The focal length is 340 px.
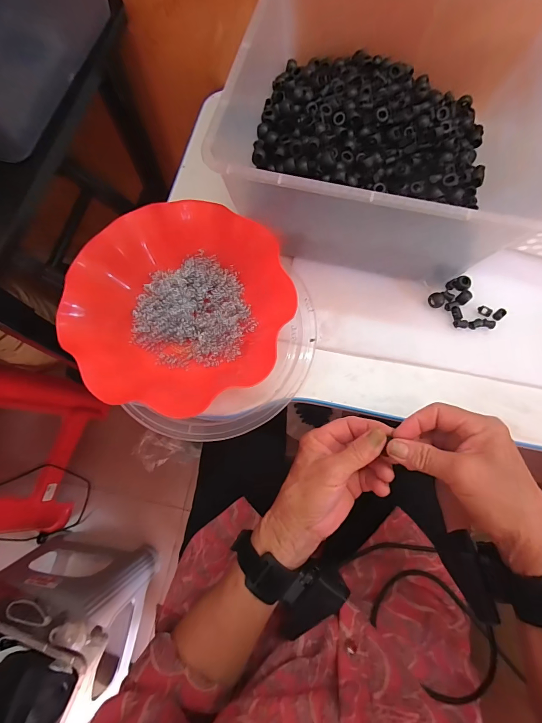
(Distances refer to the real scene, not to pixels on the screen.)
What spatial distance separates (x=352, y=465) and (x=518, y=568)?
139mm

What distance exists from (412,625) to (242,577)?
21.1cm

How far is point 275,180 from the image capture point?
0.921ft

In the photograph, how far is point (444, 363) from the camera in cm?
38.6

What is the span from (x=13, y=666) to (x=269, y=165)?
31.70 inches

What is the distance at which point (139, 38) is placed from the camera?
0.462 meters

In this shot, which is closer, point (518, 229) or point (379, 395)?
point (518, 229)

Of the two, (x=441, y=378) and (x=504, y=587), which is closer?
(x=504, y=587)

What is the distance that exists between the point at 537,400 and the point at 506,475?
0.598 ft

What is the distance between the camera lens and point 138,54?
0.480 m

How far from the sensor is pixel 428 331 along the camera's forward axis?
0.393m

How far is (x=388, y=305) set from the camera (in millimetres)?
401

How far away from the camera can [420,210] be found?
0.273 meters

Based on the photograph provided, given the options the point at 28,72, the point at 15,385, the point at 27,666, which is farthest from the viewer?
the point at 15,385

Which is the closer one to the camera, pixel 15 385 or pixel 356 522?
pixel 356 522

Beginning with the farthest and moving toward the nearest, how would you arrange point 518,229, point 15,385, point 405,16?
point 15,385, point 405,16, point 518,229

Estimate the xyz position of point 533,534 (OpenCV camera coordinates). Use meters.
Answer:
(0.187, 0.123, 0.242)

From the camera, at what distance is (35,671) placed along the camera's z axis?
50.8 cm

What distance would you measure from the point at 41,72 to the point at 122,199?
230 mm

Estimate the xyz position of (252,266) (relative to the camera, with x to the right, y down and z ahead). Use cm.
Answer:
(-2.0, -10.3, 37.2)

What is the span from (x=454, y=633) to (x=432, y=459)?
29.0 cm

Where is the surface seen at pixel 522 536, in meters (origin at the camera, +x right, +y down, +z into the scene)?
(0.181, 0.125, 0.244)

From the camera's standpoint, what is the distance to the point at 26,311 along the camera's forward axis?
0.387 metres
